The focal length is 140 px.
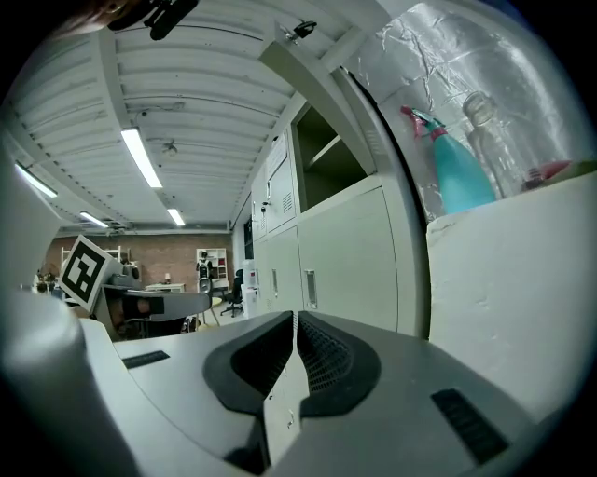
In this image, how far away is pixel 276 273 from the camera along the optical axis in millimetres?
615

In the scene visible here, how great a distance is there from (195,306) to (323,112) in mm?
259

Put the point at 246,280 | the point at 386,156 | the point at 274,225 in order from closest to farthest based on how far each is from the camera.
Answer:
the point at 386,156 < the point at 274,225 < the point at 246,280

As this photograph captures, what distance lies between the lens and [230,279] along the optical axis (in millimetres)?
4122

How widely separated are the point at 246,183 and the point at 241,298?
2.55 meters

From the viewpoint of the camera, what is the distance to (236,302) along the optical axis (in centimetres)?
304.2

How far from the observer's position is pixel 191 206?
3.13 metres

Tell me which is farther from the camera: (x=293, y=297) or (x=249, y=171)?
(x=249, y=171)

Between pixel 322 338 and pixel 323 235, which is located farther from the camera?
pixel 323 235

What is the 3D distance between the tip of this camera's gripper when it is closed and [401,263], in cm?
20.0

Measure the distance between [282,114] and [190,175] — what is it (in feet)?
6.21

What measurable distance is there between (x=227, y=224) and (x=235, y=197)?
1332mm

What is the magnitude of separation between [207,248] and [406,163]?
4.99 meters

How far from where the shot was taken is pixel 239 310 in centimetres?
315.8

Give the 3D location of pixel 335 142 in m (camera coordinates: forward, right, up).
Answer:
(0.373, 0.121, 0.309)

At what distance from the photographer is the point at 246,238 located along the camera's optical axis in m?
4.08

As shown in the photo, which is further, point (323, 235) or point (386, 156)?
point (323, 235)

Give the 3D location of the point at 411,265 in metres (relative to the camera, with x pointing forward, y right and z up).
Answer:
(0.182, 0.180, -0.037)

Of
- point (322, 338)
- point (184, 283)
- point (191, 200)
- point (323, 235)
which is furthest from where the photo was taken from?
point (184, 283)

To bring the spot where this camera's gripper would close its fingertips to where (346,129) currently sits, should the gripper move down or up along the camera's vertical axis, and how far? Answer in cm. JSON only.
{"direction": "up", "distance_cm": 19.0}

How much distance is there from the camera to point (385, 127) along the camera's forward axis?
257 millimetres

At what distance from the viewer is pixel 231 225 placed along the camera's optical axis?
4.17 m

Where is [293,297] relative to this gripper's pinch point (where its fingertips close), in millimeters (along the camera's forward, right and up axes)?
(380, -3, -147)

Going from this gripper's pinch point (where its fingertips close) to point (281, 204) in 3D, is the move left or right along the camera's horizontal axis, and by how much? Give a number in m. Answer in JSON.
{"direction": "left", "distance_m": 0.054}

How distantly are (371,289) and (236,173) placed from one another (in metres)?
2.77

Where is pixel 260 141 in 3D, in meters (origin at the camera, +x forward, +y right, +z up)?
(1.700, -0.494, 1.416)

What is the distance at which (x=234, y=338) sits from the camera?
2.39 inches
